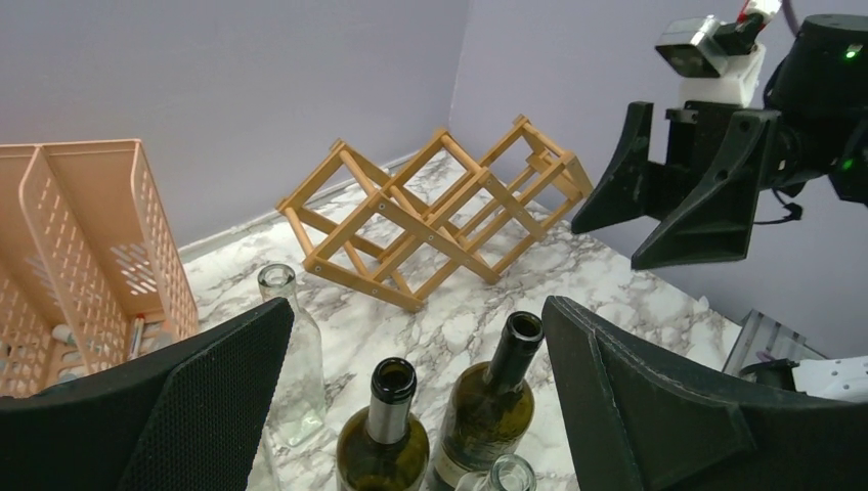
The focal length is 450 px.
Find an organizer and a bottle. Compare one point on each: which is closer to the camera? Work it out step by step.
Organizer: at (91, 271), depth ≈ 48.5 cm
Bottle: at (384, 450), depth ≈ 31.8 cm
Comparison: 31.8 < 48.5
Answer: bottle
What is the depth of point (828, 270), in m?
0.696
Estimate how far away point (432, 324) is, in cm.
67.4
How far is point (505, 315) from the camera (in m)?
0.711
